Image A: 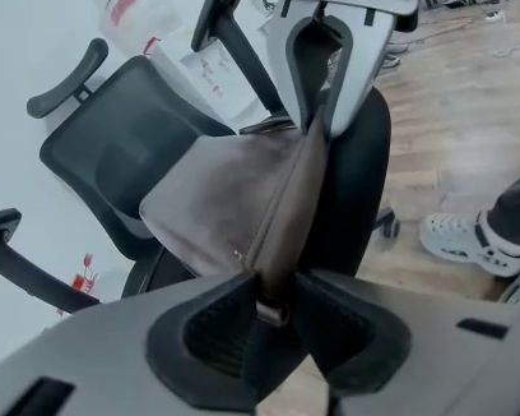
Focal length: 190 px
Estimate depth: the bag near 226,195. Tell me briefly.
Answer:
Maybe 15.9 cm.
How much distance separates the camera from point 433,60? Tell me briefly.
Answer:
74.1 cm from the camera.
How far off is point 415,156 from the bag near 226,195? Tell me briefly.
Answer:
About 78.5 cm apart.
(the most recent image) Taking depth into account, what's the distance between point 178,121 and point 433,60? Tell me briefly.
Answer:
approx 156.2 cm
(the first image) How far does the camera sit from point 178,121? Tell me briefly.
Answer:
Roughly 54.0 cm.
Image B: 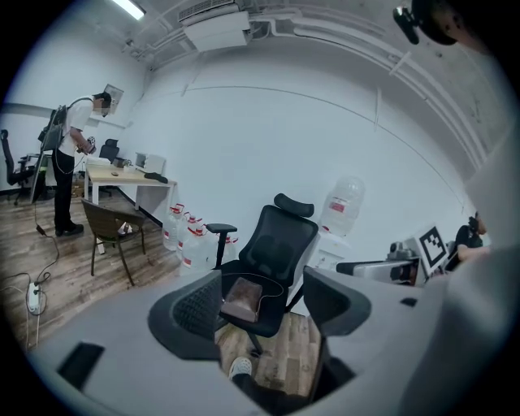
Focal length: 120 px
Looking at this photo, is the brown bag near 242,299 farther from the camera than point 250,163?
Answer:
No
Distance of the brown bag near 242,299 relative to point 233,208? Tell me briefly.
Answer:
Somewhere around 91.8 cm.
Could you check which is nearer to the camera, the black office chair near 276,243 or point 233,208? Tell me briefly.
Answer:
The black office chair near 276,243, by the look of it.
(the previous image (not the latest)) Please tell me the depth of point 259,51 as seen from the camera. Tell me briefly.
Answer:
It's roughly 109.4 cm from the lens.
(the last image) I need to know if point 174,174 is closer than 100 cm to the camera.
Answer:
No
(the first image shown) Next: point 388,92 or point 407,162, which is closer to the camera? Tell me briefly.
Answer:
Should be point 407,162.
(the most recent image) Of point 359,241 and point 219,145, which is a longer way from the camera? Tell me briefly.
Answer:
I think point 219,145.
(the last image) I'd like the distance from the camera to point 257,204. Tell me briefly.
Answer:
Around 122.8 cm.
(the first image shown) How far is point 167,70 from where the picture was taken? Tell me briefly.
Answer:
Looks like 55.0 cm.
